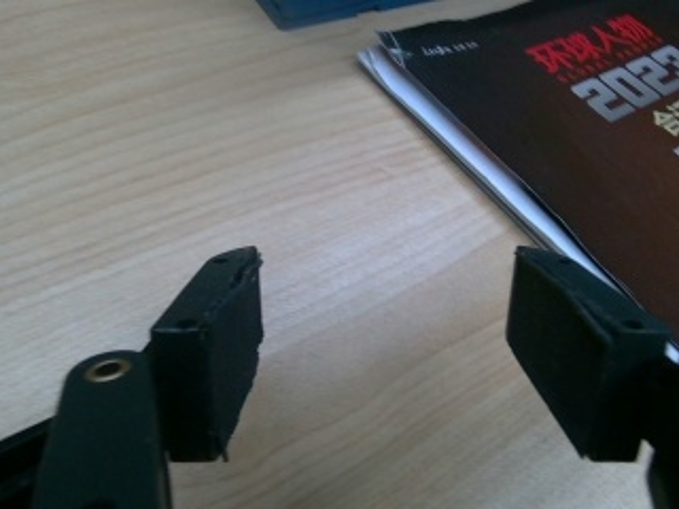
**Depth reading at the magazine near column 637, row 138? (Unit: centimeters) No need to be exact. Digits only.**
18

**closest to cam between the spot at pixel column 472, row 227 and the spot at pixel column 32, row 22?**
spot at pixel column 472, row 227

**camera to the spot at pixel column 366, row 452 longer than camera to the spot at pixel column 24, row 155?**
Nope

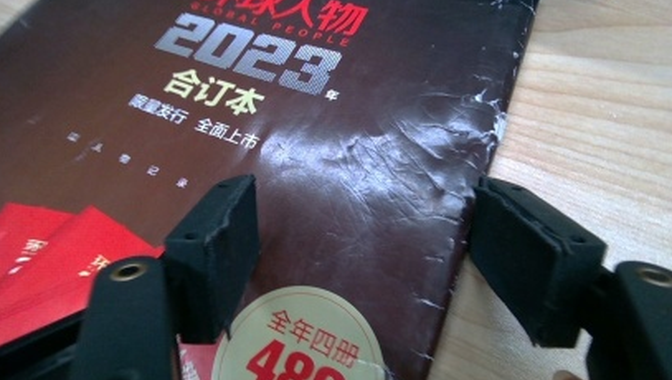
**Depth reading at the creased cover near column 332, row 156? (Unit: centimeters) No need to be exact. Digits only.**
12

**camera to the spot at pixel column 47, row 71 longer than camera to the spot at pixel column 337, row 106?**
Yep

